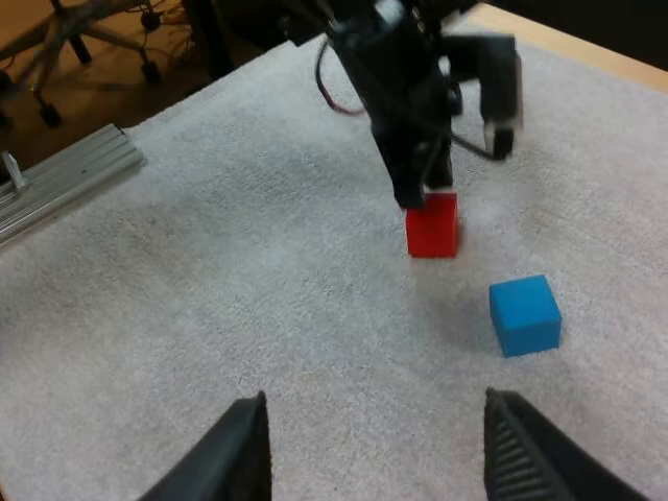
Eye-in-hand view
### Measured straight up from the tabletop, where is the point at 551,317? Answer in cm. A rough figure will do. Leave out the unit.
4

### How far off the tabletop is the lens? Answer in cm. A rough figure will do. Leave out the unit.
42

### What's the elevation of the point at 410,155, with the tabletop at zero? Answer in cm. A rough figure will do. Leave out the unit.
12

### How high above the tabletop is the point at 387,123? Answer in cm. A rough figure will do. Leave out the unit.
15

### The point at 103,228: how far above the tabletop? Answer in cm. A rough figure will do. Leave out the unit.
0

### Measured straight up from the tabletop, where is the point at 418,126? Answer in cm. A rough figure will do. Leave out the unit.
14

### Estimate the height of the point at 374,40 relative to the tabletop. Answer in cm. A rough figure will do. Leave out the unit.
21

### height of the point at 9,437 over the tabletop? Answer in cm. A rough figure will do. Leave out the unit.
0

